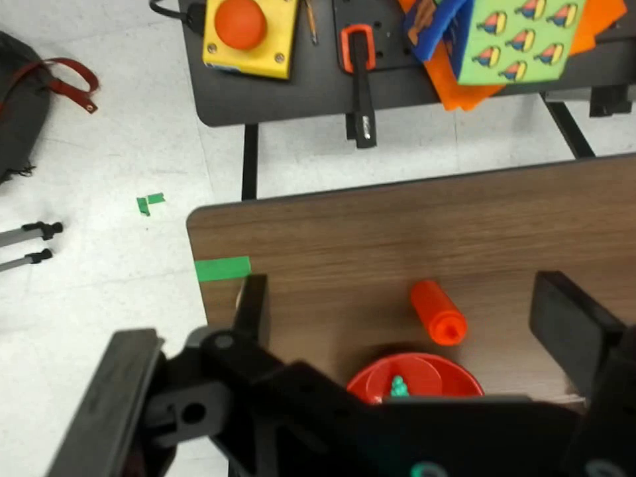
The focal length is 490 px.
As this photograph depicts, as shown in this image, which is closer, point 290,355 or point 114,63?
point 290,355

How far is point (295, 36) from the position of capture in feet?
1.483

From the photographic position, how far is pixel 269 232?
1.710ft

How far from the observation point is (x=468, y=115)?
115.8 centimetres

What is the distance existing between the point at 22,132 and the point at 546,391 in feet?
3.989

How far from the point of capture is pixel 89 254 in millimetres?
1323

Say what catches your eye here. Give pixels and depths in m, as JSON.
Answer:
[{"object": "bowl", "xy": [452, 381], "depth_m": 0.547}, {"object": "grapes", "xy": [399, 386], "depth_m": 0.563}]

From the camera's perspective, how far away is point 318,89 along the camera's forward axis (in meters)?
0.472

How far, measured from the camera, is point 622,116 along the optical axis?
1178 millimetres

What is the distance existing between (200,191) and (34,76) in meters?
0.457

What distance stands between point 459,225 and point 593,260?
149mm

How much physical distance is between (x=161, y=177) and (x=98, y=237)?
24.9 cm

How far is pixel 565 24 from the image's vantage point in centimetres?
34.7

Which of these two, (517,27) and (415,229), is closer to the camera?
(517,27)

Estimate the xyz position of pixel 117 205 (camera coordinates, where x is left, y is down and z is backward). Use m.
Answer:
(0.527, -0.088, -1.278)

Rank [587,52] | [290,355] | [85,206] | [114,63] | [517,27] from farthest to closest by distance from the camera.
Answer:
1. [85,206]
2. [114,63]
3. [290,355]
4. [587,52]
5. [517,27]

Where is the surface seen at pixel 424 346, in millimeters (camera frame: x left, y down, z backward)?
(-122, 124, -557)

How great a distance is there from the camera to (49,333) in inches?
55.18
